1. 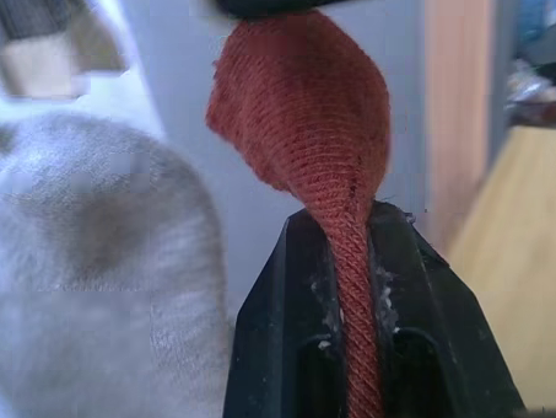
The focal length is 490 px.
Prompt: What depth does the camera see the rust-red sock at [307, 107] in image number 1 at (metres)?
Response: approx. 0.080 metres

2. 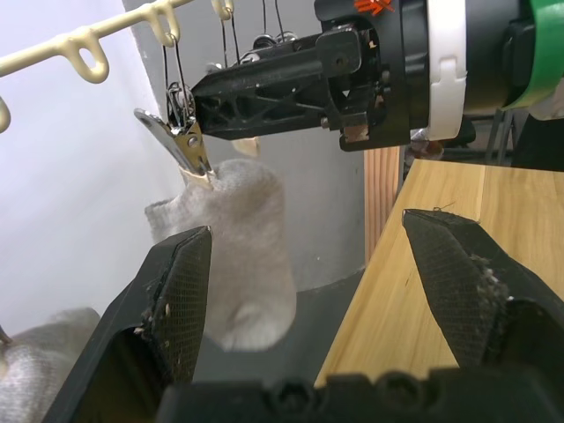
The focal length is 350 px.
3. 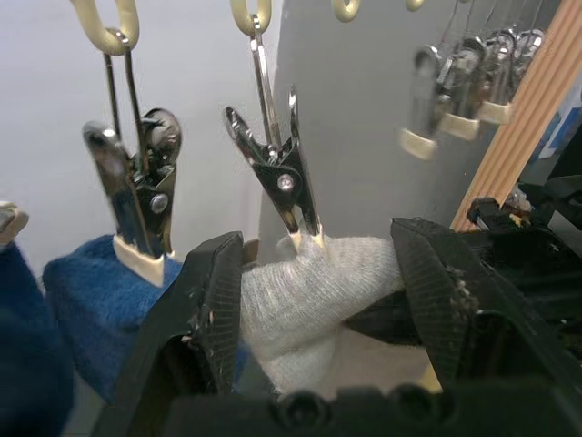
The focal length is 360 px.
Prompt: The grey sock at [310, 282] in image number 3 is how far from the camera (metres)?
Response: approx. 0.101 metres

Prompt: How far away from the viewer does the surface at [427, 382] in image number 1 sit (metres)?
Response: approx. 0.060 metres

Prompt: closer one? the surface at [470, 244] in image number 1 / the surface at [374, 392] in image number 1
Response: the surface at [374, 392] in image number 1

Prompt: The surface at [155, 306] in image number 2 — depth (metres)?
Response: approx. 0.066 metres

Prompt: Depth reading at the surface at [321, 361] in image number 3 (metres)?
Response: approx. 0.115 metres

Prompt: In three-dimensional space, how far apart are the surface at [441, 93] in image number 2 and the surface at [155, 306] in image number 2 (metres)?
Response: approx. 0.111 metres

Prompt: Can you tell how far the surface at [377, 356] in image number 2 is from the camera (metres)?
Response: approx. 0.338 metres

